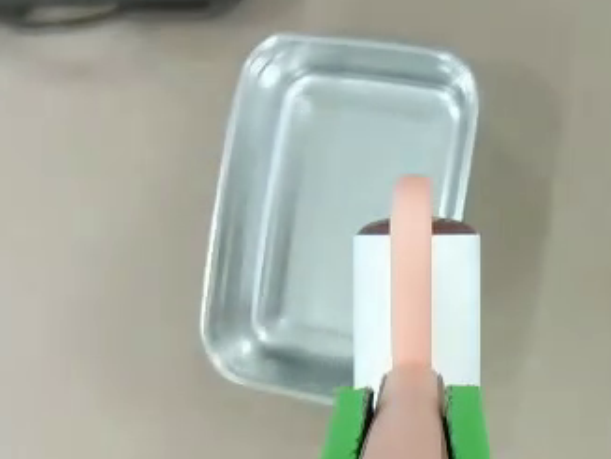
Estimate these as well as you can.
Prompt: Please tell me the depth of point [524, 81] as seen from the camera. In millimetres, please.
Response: Approximately 371 millimetres.

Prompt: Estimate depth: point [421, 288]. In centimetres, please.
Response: Looks like 18.5 centimetres.

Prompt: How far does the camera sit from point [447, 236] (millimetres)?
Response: About 215 millimetres.

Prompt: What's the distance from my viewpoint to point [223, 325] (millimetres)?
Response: The camera is 371 millimetres from point [223, 325].

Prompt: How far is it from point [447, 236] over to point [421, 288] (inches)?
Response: My estimate is 1.4 inches.

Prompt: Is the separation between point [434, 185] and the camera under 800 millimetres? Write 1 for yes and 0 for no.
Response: 1

